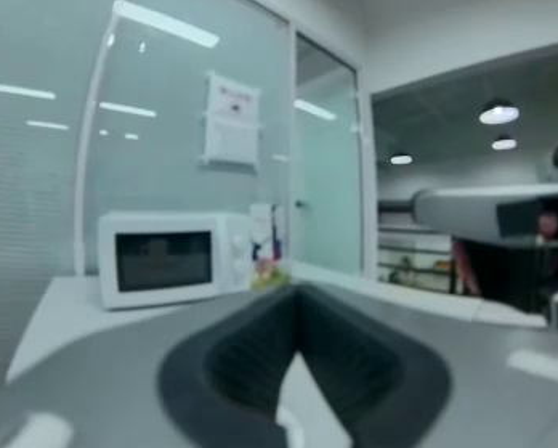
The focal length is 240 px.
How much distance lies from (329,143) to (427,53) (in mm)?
1222

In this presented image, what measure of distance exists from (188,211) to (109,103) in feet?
1.896

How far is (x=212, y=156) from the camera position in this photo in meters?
1.129

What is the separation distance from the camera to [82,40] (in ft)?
2.170

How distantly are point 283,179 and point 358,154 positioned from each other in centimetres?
96.6

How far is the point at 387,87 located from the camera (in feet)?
6.210

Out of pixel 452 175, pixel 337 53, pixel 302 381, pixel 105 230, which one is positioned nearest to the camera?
pixel 302 381

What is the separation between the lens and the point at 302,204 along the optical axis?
2476 millimetres

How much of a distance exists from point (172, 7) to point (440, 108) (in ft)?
19.758

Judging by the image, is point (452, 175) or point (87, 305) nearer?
point (87, 305)

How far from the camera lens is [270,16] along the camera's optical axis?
123.1 cm

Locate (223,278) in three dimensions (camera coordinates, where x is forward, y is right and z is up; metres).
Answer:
(0.734, -0.165, -0.166)

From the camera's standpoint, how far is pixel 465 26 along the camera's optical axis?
120.5 cm

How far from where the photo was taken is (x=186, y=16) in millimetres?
917

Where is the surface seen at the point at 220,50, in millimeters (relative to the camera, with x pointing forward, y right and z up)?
(1066, -333, 911)

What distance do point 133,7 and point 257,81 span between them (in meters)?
0.768

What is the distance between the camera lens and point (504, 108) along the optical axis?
2.165 m

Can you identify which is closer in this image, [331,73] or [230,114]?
[230,114]

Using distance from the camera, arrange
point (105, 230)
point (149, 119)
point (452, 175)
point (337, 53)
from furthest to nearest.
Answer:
point (452, 175) → point (337, 53) → point (149, 119) → point (105, 230)

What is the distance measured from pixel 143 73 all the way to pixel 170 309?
958 mm

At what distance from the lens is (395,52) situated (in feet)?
5.749

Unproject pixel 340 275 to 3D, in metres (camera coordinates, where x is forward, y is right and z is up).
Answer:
(0.940, 0.237, -0.205)

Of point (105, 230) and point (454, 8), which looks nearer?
point (105, 230)
